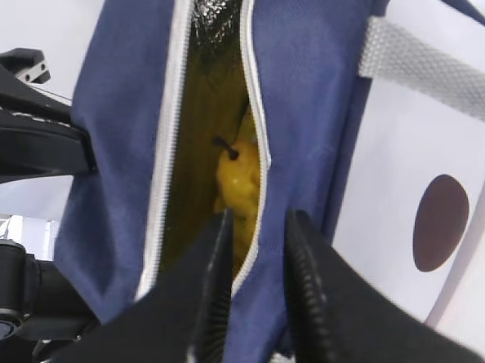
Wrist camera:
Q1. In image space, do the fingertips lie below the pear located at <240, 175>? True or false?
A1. True.

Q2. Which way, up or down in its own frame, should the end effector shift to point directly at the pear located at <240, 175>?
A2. Down.

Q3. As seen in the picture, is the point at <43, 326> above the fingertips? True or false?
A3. False.

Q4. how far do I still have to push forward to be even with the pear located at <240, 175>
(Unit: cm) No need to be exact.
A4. Roughly 8 cm.

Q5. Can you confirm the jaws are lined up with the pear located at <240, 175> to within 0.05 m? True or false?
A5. true

